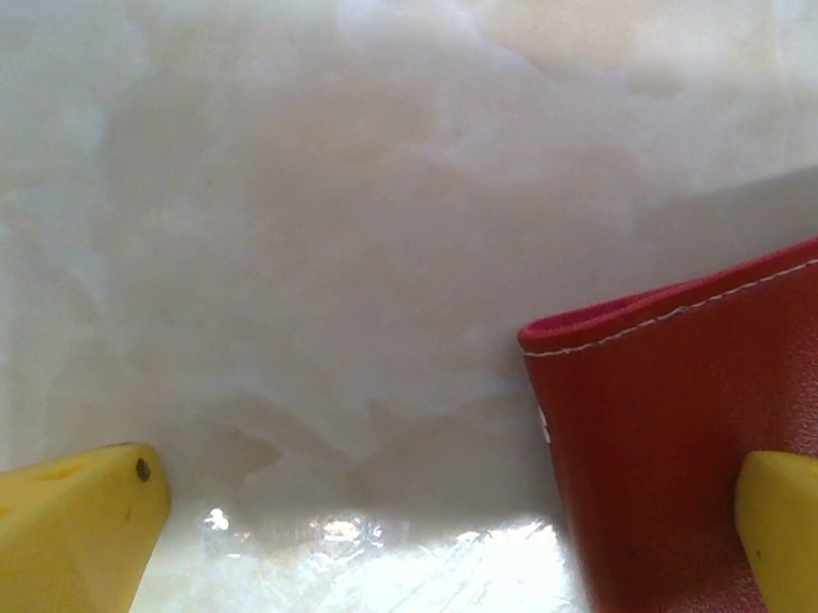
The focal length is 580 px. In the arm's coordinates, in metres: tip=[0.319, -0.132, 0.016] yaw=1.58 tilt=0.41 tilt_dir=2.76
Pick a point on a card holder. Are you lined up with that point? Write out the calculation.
Card holder: at (718, 422)
Where the gripper would land: (442, 462)
Offset right in the image ~ 0.041 m
Offset up in the image ~ 0.011 m
Image right, in the arm's axes = (cos(yaw), sin(yaw)) = (cos(1.58), sin(1.58)) = (-0.009, 1.000)
Image up, in the arm's axes = (-sin(yaw), cos(yaw)) = (-1.000, -0.009)
Move = offset right * image right + offset up * image up = 0.041 * (-0.009, 1.000) + 0.011 * (-1.000, -0.009) = (-0.011, 0.041) m
Goal = tip + move = (0.319, -0.132) + (-0.011, 0.041) = (0.308, -0.091) m
Distance to move = sqrt((-0.011)**2 + 0.041**2) = 0.042 m
Lined up (within 0.02 m)? 0.042 >= 0.02, so no
